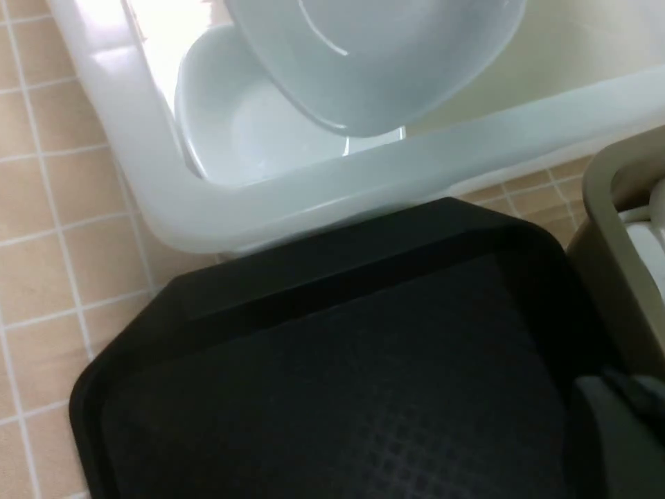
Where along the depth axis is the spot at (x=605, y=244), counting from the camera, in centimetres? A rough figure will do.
Close to 31 centimetres.
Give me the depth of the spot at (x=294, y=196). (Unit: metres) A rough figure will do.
I'd say 0.24 metres.
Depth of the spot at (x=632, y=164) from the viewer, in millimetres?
Maybe 332 millimetres.
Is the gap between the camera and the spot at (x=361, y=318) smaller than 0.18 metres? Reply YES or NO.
NO
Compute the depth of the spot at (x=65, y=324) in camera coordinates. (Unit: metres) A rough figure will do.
Maybe 0.35 metres.
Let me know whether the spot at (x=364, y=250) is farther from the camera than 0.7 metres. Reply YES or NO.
NO
